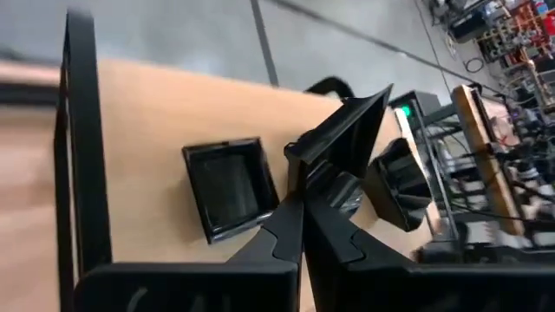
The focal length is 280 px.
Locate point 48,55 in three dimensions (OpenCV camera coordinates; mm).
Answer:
(-864, -388, 1042)

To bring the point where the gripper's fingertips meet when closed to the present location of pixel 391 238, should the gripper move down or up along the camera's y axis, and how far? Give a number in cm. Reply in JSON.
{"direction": "down", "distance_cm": 7.6}

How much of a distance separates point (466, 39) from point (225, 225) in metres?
6.279

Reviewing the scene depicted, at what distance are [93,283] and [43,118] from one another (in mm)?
322

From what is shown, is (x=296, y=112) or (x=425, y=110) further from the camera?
(x=425, y=110)

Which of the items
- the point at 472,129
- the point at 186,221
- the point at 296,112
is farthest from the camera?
the point at 472,129

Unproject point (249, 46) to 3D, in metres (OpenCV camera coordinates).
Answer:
(-0.187, -0.698, 1.746)

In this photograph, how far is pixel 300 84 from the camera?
6.454ft

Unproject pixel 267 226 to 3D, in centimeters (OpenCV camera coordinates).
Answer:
(-0.3, 1.8, 7.5)

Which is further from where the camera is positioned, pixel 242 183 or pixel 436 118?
pixel 436 118

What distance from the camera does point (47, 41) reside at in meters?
1.053

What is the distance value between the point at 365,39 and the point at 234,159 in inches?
122.38

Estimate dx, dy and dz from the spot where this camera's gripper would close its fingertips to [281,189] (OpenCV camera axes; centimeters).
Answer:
(-0.8, 0.7, 12.9)

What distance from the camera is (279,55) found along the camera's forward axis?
1913mm

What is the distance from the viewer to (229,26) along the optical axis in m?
1.686

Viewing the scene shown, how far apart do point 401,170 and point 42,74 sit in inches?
16.19

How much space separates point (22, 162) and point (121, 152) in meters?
0.163

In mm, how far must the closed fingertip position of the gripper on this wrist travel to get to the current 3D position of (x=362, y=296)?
59

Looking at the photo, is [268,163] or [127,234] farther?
[268,163]

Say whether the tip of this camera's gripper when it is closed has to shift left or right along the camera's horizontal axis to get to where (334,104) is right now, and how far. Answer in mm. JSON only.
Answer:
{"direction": "right", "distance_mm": 55}

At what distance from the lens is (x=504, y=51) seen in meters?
4.776

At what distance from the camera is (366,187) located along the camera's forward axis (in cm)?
31.5

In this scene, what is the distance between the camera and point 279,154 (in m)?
0.249

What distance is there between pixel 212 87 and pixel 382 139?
25.6 cm

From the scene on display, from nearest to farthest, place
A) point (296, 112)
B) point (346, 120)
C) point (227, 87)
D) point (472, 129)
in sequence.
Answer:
1. point (346, 120)
2. point (227, 87)
3. point (296, 112)
4. point (472, 129)

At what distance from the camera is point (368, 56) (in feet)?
9.270

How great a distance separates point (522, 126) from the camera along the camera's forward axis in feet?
5.272
